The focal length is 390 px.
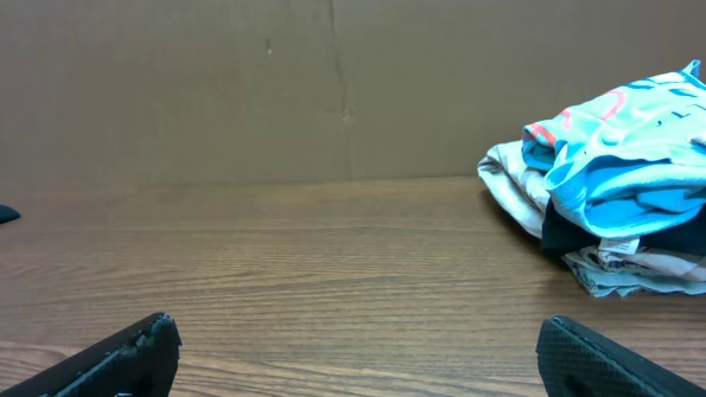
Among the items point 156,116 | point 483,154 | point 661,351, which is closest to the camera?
point 661,351

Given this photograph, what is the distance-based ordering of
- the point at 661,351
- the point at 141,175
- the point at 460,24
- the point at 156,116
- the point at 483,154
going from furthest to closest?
the point at 141,175 → the point at 156,116 → the point at 483,154 → the point at 460,24 → the point at 661,351

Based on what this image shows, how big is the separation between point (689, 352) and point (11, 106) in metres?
0.986

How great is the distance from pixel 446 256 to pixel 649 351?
193 millimetres

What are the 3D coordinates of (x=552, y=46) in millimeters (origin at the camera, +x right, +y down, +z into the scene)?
(269, -204, 509)

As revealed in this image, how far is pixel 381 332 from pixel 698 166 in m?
0.273

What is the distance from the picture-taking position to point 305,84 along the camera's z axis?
580 mm

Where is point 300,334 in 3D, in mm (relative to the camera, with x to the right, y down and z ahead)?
(-47, 123, 349)

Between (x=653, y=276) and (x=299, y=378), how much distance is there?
12.48 inches

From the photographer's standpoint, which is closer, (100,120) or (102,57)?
(102,57)

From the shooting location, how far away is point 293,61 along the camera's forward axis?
0.566 meters

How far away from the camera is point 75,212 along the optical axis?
0.655m

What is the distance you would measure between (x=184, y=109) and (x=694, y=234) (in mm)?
660

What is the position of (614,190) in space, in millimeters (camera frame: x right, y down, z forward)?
(195, -6, 283)

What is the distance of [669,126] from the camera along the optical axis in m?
0.300

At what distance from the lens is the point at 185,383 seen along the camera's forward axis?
0.315m

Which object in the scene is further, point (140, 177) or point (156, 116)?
point (140, 177)

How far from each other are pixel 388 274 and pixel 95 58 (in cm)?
57.5

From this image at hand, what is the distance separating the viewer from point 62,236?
57.7cm

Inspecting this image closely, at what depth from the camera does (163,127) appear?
0.653 metres

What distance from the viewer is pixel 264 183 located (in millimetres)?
677

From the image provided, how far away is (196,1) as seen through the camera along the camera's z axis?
0.543 metres
